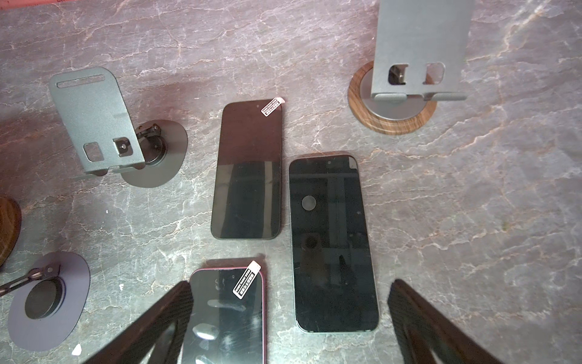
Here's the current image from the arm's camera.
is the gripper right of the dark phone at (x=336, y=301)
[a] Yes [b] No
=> b
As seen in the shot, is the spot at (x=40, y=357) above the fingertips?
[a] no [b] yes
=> a
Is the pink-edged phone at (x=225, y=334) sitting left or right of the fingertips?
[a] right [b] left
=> b
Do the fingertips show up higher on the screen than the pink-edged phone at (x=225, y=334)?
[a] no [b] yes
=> b
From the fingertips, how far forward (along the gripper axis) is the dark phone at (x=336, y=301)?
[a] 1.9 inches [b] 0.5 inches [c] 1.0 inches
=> a
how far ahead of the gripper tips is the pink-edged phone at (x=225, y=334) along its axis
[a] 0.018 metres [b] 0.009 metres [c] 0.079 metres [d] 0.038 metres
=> d
